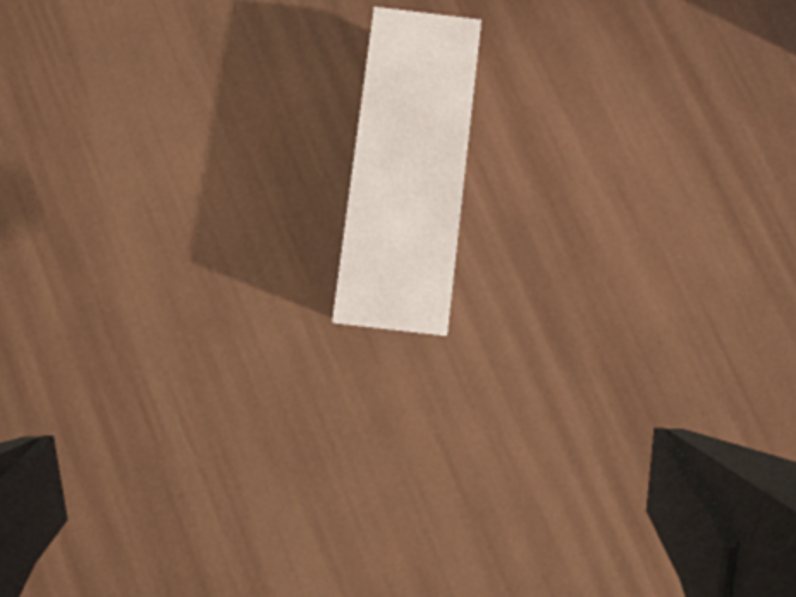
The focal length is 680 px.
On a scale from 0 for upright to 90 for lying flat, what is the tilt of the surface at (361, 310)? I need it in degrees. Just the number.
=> 90
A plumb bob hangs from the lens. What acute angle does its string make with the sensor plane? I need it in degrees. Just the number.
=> 87
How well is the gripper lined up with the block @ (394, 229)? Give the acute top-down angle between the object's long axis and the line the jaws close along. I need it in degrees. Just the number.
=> 83
